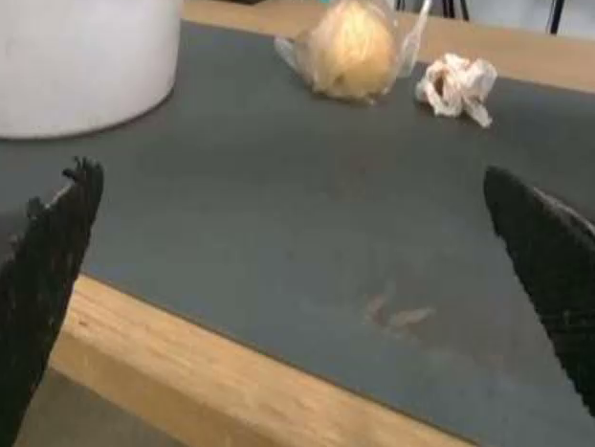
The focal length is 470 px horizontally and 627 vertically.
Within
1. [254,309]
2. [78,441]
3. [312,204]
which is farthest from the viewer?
[78,441]

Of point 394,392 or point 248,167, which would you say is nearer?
point 394,392

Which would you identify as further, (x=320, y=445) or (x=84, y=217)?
(x=320, y=445)

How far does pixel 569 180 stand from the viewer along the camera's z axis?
347mm

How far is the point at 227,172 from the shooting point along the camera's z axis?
30.9cm

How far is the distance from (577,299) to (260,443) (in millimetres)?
122

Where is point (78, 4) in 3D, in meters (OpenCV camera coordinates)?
(-0.134, -0.101, 0.268)

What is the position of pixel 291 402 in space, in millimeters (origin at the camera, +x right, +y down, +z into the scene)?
(-3, 54, 192)

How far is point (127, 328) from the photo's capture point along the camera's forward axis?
0.209m

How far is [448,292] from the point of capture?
24.9 cm

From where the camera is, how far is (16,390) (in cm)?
8.1

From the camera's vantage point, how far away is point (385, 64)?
401 millimetres

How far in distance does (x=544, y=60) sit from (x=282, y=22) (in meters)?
0.323

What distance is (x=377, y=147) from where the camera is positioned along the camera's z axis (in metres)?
0.355

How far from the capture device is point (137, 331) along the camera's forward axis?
0.208m

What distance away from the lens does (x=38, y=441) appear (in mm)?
1035

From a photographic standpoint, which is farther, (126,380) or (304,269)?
(304,269)

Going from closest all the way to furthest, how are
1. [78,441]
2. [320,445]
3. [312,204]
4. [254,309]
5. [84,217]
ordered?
1. [84,217]
2. [320,445]
3. [254,309]
4. [312,204]
5. [78,441]

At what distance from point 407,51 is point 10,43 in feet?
1.113

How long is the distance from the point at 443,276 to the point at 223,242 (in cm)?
11.9

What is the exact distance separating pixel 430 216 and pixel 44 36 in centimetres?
25.4

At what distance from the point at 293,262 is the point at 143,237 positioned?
0.083 meters

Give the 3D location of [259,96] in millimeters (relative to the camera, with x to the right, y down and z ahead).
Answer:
(-35, -85, 409)
